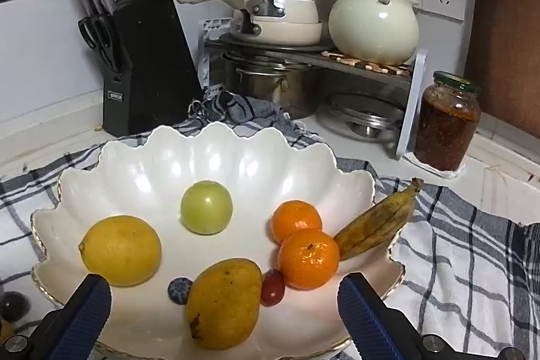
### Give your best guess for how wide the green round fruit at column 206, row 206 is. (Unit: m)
0.047 m

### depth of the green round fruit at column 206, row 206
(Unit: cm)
28.0 cm

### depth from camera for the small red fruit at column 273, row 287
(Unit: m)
0.224 m

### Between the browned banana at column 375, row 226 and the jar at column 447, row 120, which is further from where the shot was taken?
the jar

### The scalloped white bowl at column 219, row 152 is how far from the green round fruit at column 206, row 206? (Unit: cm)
9.4 cm

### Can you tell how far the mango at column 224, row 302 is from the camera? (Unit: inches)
7.5 in

